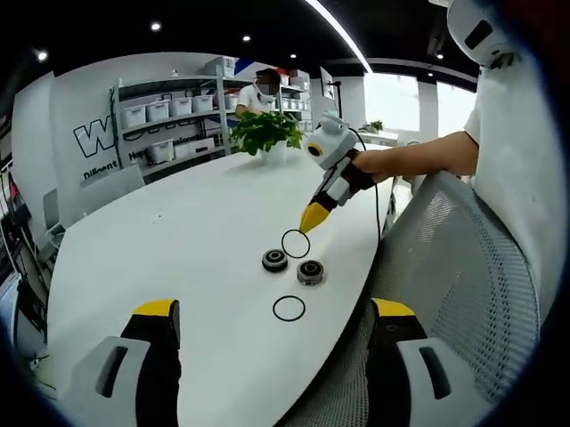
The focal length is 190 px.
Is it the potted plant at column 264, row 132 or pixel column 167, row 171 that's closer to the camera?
It looks like the potted plant at column 264, row 132 is nearer.

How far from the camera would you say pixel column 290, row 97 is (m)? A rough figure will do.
Maybe 4.00 meters.

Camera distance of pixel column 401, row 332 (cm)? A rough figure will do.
Somewhere near 6 centimeters.

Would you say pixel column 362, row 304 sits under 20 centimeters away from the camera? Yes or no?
no

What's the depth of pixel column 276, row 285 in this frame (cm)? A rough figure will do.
Approximately 28 centimeters.

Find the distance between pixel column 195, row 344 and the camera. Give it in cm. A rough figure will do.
Around 19 centimeters.

